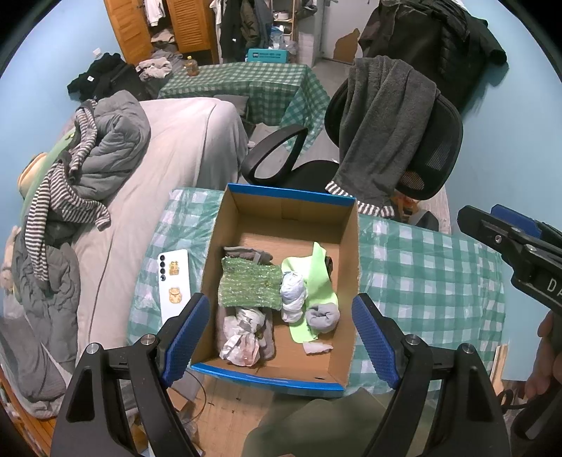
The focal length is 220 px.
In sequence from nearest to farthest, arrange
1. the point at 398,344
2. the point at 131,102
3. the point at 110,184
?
the point at 398,344 → the point at 110,184 → the point at 131,102

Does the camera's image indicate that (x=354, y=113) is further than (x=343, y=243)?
Yes

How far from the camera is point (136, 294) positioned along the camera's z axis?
38.6 centimetres

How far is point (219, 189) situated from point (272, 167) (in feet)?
1.392

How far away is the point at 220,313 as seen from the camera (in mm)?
343

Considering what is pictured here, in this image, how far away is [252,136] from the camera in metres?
1.493

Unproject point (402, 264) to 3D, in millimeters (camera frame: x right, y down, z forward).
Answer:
(269, 59, 418)

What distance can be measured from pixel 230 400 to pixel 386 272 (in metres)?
1.044

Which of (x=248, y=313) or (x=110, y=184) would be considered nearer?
(x=248, y=313)

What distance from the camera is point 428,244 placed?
0.434 meters

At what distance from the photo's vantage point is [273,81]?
3.977 ft

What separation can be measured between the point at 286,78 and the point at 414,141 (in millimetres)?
1160

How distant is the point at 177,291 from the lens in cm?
39.5

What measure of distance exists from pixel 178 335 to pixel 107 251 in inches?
35.98

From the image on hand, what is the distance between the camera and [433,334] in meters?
0.356

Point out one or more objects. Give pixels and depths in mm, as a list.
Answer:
- sparkly green cloth (250, 283): 330 mm
- cardboard box (348, 246): 367 mm
- white phone (174, 281): 403 mm
- desk (428, 281): 402 mm
- white rolled sock (292, 294): 332 mm
- light green strip (319, 281): 360 mm

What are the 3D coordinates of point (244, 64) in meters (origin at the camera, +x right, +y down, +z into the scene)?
(-0.289, -1.432, 1.344)

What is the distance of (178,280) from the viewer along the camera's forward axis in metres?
0.404
